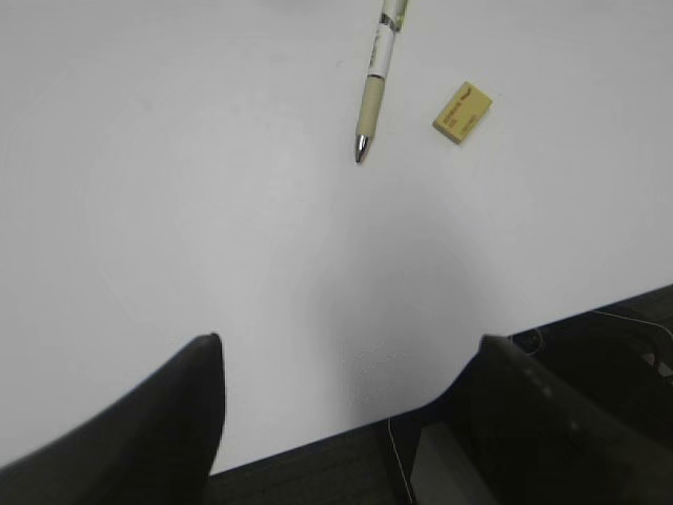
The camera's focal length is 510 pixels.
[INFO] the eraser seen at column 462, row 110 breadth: 2.1 cm.
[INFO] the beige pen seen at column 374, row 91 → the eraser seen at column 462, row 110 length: 5.2 cm.
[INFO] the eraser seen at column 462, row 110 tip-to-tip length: 3.3 cm.
